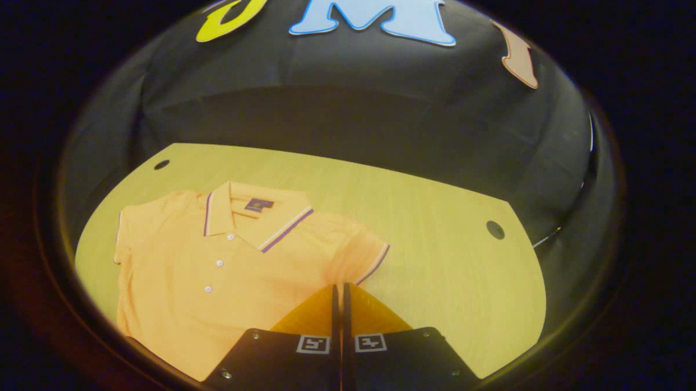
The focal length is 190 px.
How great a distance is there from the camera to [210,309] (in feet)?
0.387

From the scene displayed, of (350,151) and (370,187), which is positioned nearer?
(370,187)

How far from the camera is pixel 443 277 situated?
0.656 feet

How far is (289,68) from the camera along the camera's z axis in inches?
11.40

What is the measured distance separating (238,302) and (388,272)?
0.581 feet

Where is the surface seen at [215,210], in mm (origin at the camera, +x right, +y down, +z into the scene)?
(-196, 22, 224)

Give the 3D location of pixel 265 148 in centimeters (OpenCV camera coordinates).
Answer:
(-20.2, -13.6, 41.6)

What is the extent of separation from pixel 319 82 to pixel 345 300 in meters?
0.401

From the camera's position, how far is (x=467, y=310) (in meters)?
0.157

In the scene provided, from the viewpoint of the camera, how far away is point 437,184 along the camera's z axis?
386 millimetres

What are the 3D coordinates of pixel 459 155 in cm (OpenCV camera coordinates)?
(25.2, -10.7, 35.9)

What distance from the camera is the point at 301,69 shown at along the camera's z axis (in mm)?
291

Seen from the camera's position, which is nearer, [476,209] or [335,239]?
[335,239]

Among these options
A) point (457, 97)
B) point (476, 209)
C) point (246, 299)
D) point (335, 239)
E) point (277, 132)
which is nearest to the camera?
point (246, 299)

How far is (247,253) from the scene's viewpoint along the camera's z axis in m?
0.187

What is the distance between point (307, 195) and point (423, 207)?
202 millimetres

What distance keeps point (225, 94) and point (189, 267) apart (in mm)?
448

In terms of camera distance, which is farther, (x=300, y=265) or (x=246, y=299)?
(x=300, y=265)

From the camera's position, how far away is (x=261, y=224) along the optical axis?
8.73 inches

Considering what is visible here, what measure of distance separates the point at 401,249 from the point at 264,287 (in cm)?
18.0

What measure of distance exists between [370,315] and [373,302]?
17 mm

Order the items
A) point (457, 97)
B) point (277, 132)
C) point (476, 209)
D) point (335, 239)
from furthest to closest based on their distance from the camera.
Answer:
point (277, 132)
point (476, 209)
point (457, 97)
point (335, 239)

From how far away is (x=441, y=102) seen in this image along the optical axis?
29.6 cm
